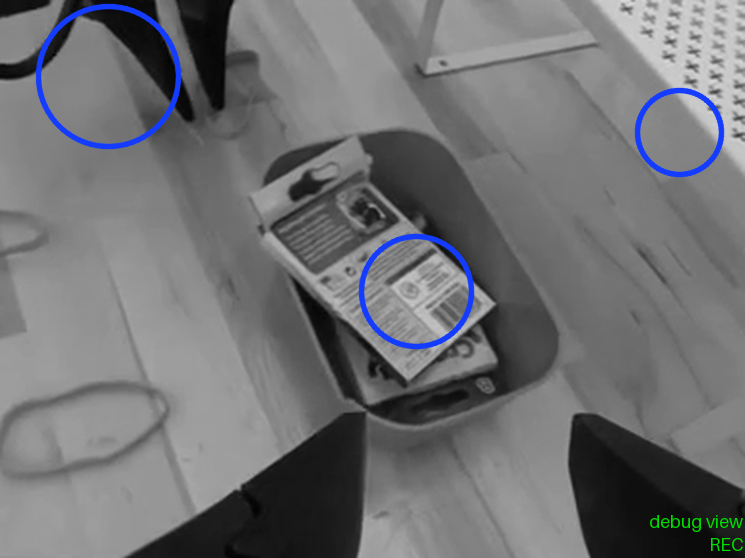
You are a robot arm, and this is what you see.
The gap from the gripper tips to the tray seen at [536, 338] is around 19.8 centimetres.
